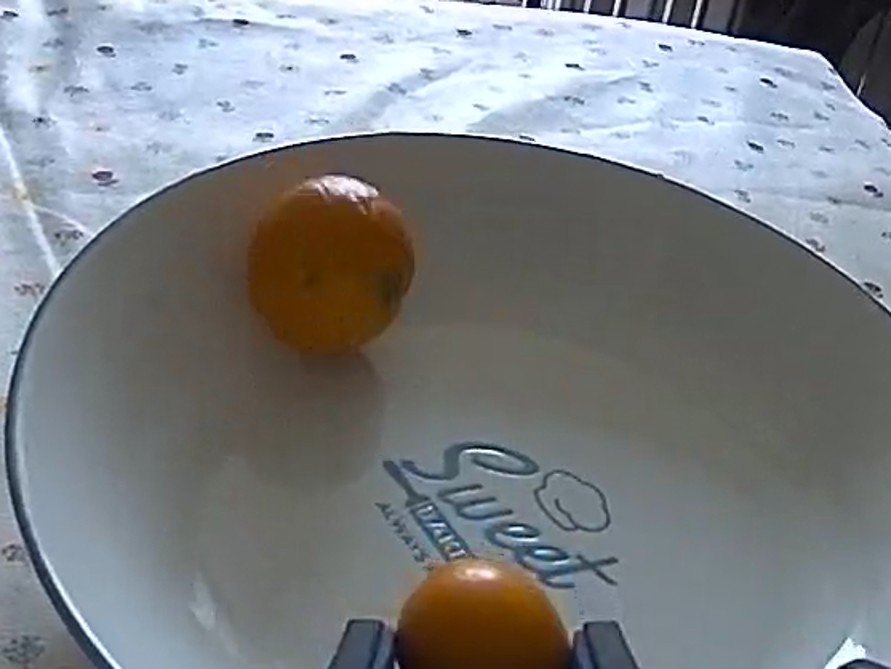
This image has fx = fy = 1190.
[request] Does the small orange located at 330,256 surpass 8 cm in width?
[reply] Nope.
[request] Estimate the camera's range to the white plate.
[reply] 29.1 cm.
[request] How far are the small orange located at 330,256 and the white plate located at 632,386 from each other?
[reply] 8.2 cm.
